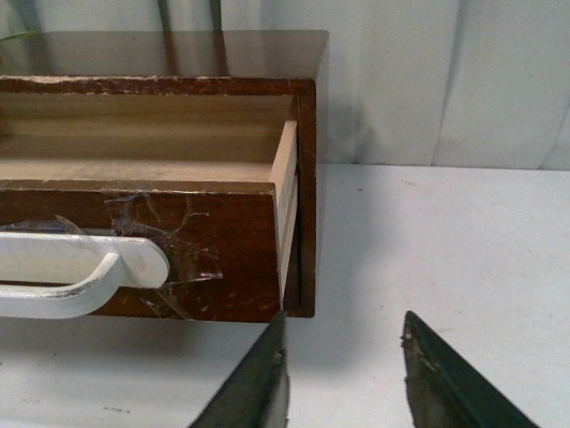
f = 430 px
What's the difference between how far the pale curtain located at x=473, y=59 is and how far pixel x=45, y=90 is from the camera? 24.2 cm
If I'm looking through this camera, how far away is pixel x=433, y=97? 57.1 cm
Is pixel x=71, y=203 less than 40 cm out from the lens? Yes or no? yes
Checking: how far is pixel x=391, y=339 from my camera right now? 35.5 cm
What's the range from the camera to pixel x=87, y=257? 19.7 cm
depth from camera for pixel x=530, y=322 36.8 cm
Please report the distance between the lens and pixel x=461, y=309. 38.5 cm
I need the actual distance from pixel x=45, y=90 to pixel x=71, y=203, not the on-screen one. 15.4 cm
